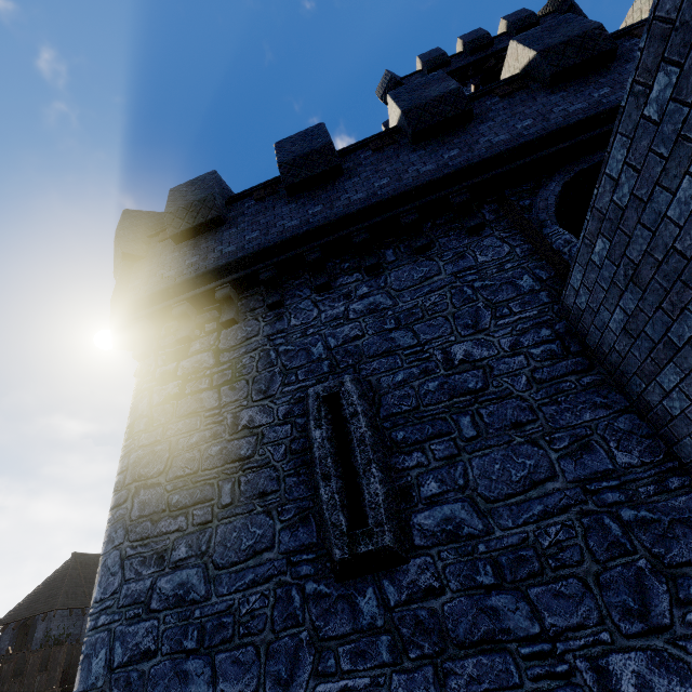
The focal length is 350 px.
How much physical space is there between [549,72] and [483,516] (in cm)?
865

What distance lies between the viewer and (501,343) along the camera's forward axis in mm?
5004

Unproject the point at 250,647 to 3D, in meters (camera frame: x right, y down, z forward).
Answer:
(-1.08, 3.39, 3.89)

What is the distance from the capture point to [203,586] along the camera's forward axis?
14.4 feet

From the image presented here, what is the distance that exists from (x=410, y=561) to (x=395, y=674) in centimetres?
97

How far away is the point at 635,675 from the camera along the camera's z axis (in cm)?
297

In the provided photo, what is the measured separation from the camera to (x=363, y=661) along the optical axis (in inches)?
139

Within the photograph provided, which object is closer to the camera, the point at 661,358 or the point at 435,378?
the point at 661,358

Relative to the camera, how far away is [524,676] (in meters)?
3.15

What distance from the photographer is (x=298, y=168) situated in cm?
784

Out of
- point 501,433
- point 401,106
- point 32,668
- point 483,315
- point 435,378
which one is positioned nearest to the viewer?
point 501,433

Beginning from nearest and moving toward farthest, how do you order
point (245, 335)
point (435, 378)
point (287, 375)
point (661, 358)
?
1. point (661, 358)
2. point (435, 378)
3. point (287, 375)
4. point (245, 335)

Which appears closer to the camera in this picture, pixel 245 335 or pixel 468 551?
pixel 468 551

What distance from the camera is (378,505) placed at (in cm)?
408

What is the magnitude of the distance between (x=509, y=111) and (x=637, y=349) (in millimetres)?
6153

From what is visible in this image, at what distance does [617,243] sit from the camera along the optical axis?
342 centimetres

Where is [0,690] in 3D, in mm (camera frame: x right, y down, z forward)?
(-22356, 22286, 22391)

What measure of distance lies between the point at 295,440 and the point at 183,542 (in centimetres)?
202

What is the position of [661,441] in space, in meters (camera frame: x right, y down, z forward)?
(3.47, 1.05, 3.81)

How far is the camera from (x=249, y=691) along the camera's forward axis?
12.1 feet

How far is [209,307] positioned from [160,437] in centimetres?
285

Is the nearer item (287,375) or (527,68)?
(287,375)

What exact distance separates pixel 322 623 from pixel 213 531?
6.19ft
